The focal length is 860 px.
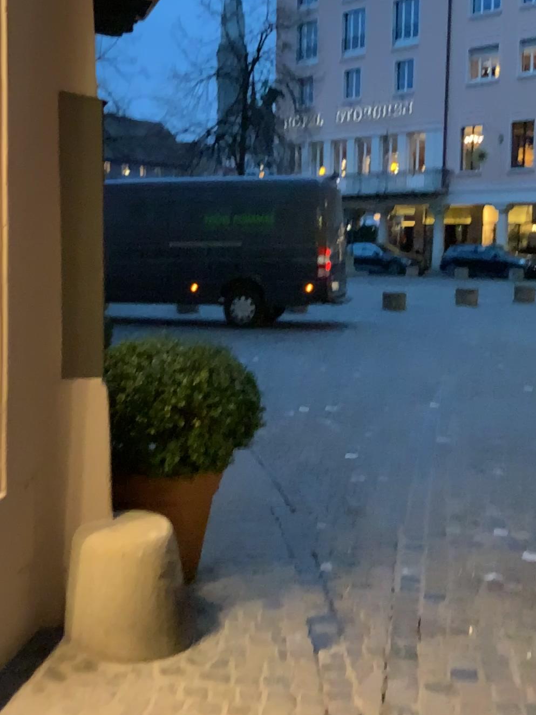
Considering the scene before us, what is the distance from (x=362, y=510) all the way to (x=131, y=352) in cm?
178

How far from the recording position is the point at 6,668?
2.79m

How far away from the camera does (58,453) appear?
2993 millimetres

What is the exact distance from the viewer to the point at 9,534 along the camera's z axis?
9.11ft

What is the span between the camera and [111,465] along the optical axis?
11.3 feet

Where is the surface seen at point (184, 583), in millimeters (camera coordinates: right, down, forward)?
(-302, 808, 3159)

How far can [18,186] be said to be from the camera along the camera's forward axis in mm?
2673

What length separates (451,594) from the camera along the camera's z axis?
3599mm

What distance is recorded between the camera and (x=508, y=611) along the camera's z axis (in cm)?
345

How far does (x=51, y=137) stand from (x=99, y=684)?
1.75m

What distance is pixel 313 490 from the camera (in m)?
4.98

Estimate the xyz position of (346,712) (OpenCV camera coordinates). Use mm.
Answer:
(231, 1057, 2677)

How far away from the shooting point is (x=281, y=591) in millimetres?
3615

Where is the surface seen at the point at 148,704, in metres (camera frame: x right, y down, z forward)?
(-0.36, 1.03, 2.63)

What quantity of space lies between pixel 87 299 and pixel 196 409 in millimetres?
648
